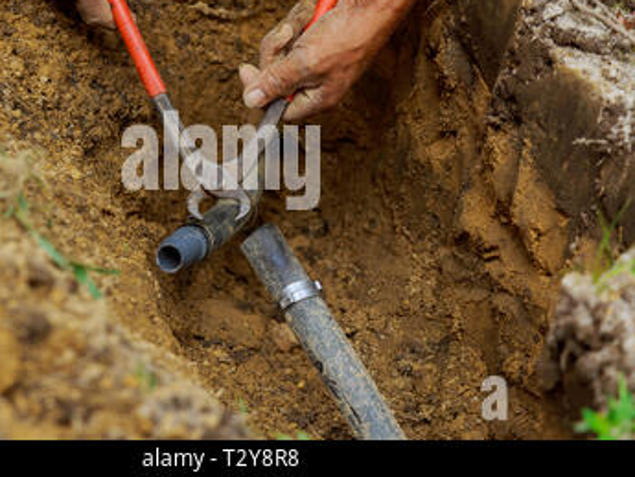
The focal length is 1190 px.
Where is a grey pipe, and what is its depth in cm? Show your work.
Pixel: (321, 336)
Opposite edges: (256, 231), (385, 439)
Span in the image = sqrt((385 - 256)**2 + (439 - 231)**2) = 245 px
Real span ~ 17.1 cm
Depth = focal length * real span / span in the image = 1190 * 17.1 / 245 = 83.1 cm
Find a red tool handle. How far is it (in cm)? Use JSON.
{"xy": [131, 35], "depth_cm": 89.4}
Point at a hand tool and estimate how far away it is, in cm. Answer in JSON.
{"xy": [166, 107], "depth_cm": 87.9}
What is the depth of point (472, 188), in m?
0.907
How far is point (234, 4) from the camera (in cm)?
107.0
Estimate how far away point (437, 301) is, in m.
0.931
